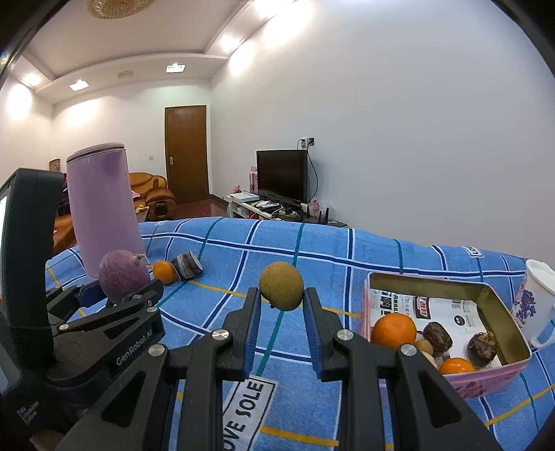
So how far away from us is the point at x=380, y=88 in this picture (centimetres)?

102

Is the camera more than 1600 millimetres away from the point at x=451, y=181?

nope

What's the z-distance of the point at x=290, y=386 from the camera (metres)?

0.15

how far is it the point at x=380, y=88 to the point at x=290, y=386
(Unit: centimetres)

156

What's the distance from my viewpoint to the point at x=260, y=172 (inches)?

86

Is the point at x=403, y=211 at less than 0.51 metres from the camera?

nope

